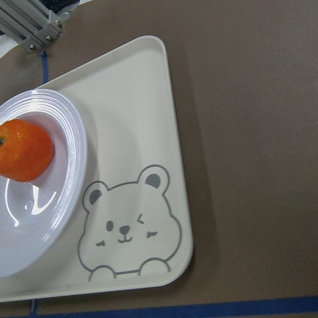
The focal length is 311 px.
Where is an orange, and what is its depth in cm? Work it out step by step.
Pixel: (20, 150)
Opposite edges: (7, 177), (33, 122)
Apparent span = √((33 - 7)² + (177 - 122)²) = 61 px
True span ≈ 6.9 cm
Distance from the camera = focal length · true span / apparent span = 311 · 6.9 / 61 = 35.2 cm
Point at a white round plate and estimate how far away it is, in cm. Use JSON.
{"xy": [14, 257], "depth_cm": 35.3}
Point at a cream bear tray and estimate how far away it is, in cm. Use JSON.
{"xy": [141, 109], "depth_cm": 34.0}
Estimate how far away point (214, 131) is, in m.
0.29
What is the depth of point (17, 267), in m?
0.34
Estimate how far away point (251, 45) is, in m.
0.30
